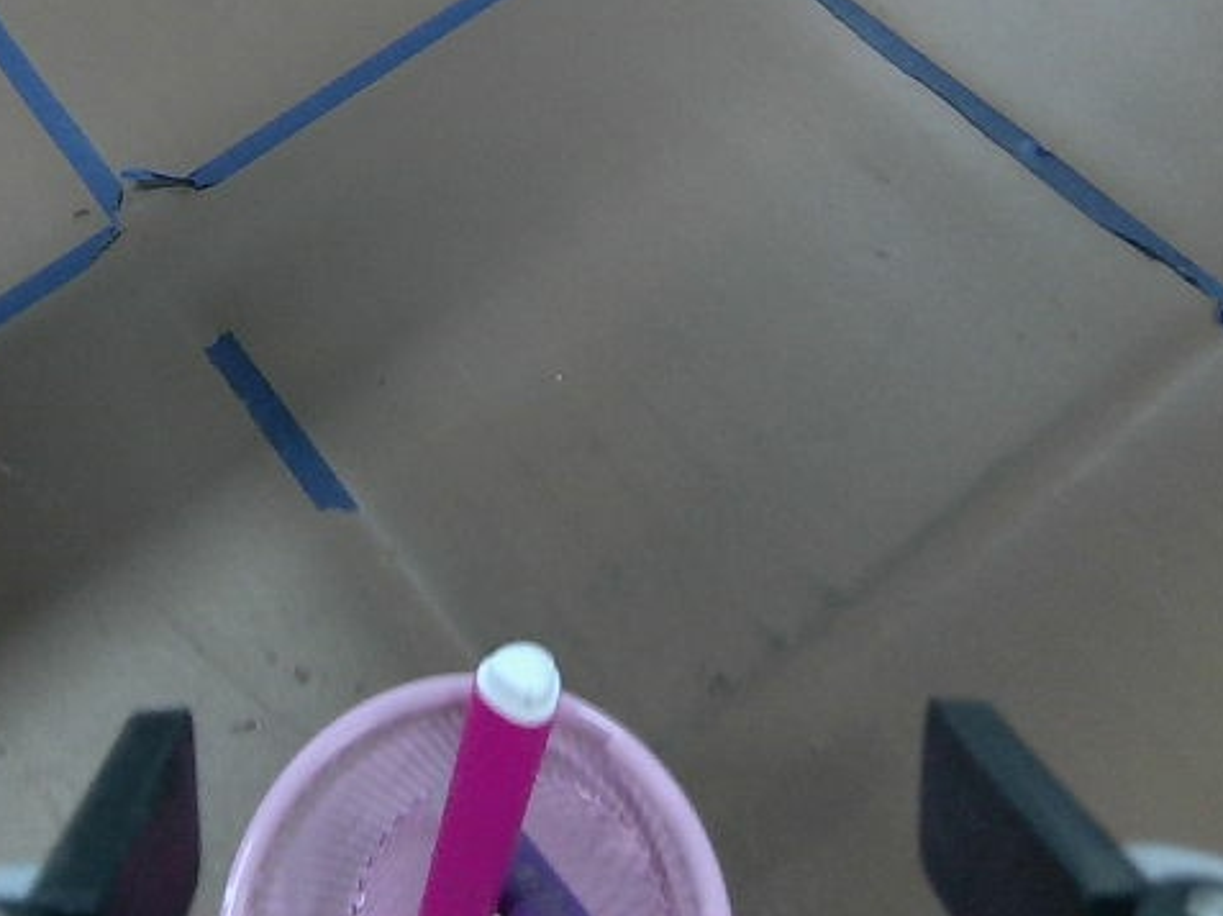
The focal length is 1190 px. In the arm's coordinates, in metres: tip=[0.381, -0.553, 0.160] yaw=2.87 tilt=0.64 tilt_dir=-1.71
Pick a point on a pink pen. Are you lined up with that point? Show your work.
Pink pen: pixel (498, 778)
Spot straight below the gripper: (574, 828)
Error right in the image ≈ -0.013 m
Error up in the image ≈ 0.005 m
Image right, in the arm's axes = (cos(yaw), sin(yaw)) = (cos(2.87), sin(2.87)) = (-0.963, 0.268)
Image up, in the arm's axes = (-sin(yaw), cos(yaw)) = (-0.268, -0.963)
Move = error right × image right + error up × image up = -0.013 × (-0.963, 0.268) + 0.005 × (-0.268, -0.963) = (0.011, -0.008) m
New position = tip + move = (0.381, -0.553) + (0.011, -0.008) = (0.392, -0.561) m
Length of the move = √(0.011² + (-0.008)²) = 0.014 m
Lined up (within 0.02 m)? 0.014 < 0.02, so yes
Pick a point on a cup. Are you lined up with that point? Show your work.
Cup: pixel (332, 817)
Spot straight below the gripper: (574, 828)
Error right in the image ≈ -0.047 m
Error up in the image ≈ 0.002 m
Image right, in the arm's axes = (cos(yaw), sin(yaw)) = (cos(2.87), sin(2.87)) = (-0.963, 0.268)
Image up, in the arm's axes = (-sin(yaw), cos(yaw)) = (-0.268, -0.963)
Move = error right × image right + error up × image up = -0.047 × (-0.963, 0.268) + 0.002 × (-0.268, -0.963) = (0.045, -0.015) m
New position = tip + move = (0.381, -0.553) + (0.045, -0.015) = (0.426, -0.568) m
Length of the move = √(0.045² + (-0.015)²) = 0.047 m
Lined up (within 0.02 m)? 0.047 ≥ 0.02, so no
